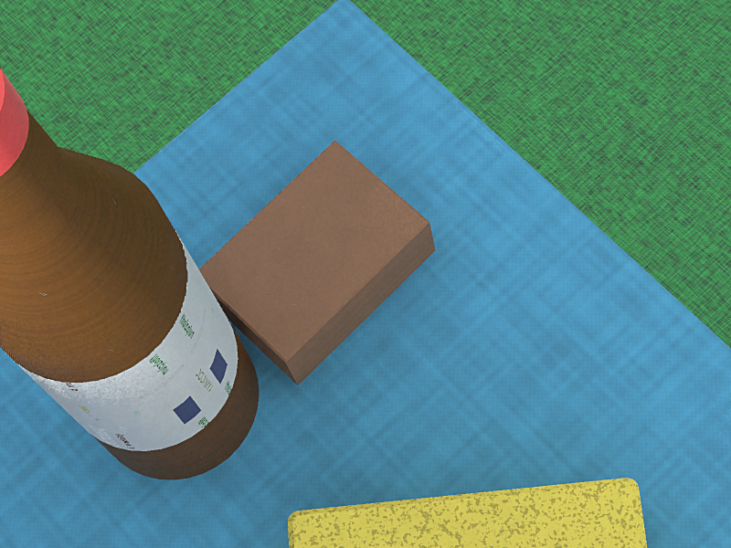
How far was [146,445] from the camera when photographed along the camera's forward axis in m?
0.51

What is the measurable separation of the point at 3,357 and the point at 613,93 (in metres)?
0.89

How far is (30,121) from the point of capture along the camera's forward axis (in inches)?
14.50

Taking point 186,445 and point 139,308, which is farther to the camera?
point 186,445

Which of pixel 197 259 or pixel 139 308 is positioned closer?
pixel 139 308

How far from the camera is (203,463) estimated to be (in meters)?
0.54

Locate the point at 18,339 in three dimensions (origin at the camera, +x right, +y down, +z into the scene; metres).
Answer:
(-0.093, 0.017, 0.421)

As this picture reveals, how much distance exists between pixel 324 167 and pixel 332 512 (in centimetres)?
12.4

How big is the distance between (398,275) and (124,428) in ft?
0.40

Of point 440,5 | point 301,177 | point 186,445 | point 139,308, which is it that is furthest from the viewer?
point 440,5

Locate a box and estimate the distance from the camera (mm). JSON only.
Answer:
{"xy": [317, 261], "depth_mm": 545}

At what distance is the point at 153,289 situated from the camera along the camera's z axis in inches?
16.79

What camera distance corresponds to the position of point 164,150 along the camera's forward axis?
600mm

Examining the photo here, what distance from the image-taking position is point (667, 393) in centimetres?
54.3

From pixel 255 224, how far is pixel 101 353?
5.31 inches

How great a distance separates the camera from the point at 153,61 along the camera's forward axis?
4.712 ft

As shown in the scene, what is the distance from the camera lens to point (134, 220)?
419 millimetres

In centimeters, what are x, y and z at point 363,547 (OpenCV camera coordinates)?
(-0.1, 8.8, 50.5)
